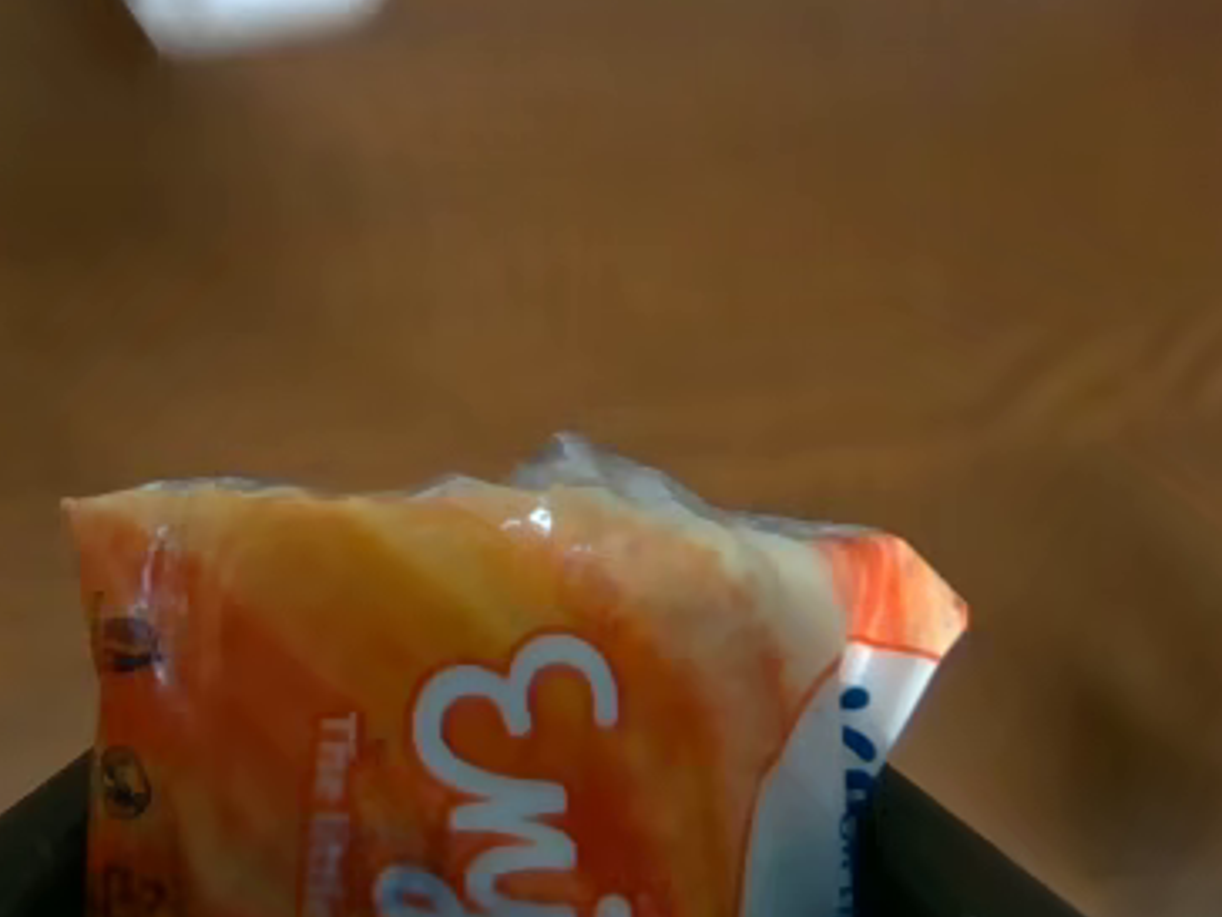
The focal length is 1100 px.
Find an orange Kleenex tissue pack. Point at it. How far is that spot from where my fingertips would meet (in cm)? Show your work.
Where the fingertips would meet: pixel (454, 791), depth ≈ 9.5 cm
Orange Kleenex tissue pack: pixel (505, 710), depth ≈ 6.9 cm
Ahead = object depth − fingertip depth = 6.9 − 9.5 = -2.6 cm
Right of the fingertips ≈ 0.3 cm
Down from the fingertips ≈ -1.4 cm
Distance = √(ahead² + right² + down²) = √((-2.6)² + 0.3² + (-1.4)²) = 3.0 cm
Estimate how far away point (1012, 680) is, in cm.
41.3
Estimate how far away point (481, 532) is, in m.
0.075
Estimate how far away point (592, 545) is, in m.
0.075
